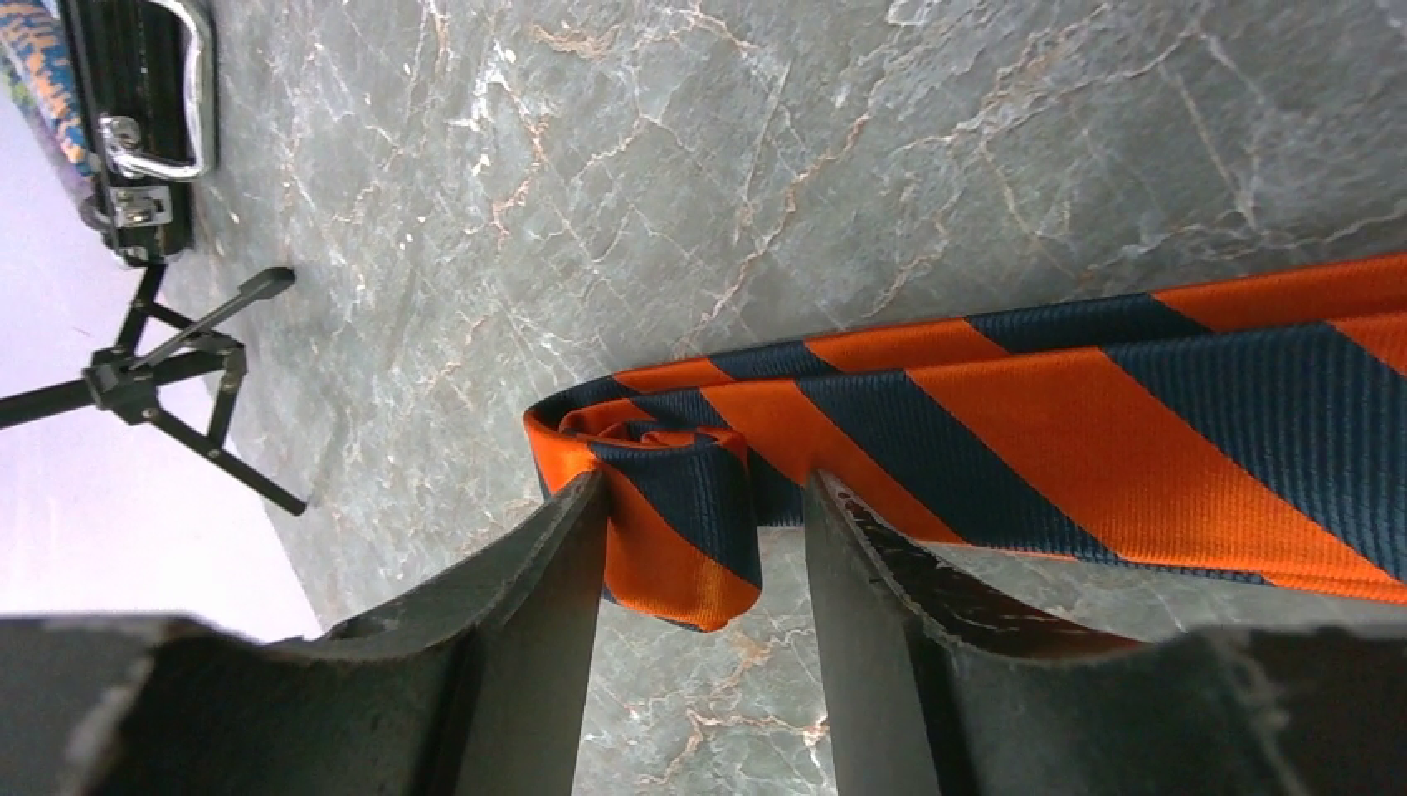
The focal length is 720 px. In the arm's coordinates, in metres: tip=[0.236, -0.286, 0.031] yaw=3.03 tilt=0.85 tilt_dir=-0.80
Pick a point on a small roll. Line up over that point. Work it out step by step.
Small roll: pixel (672, 498)
Spot straight below the gripper: (705, 489)
Error right in the picture ≈ 0.000 m
Error up in the picture ≈ 0.002 m
Picture right, in the arm's axes = (cos(yaw), sin(yaw)) = (cos(3.03), sin(3.03)) = (-0.994, 0.111)
Picture up, in the arm's axes = (-sin(yaw), cos(yaw)) = (-0.111, -0.994)
Move = error right × picture right + error up × picture up = 0.000 × (-0.994, 0.111) + 0.002 × (-0.111, -0.994) = (0.000, -0.002) m
New position = tip + move = (0.236, -0.286) + (0.000, -0.002) = (0.236, -0.288) m
Distance to move = √(0.000² + (-0.002)²) = 0.002 m
Lined up already (within 0.02 m)? 0.002 < 0.02, so yes
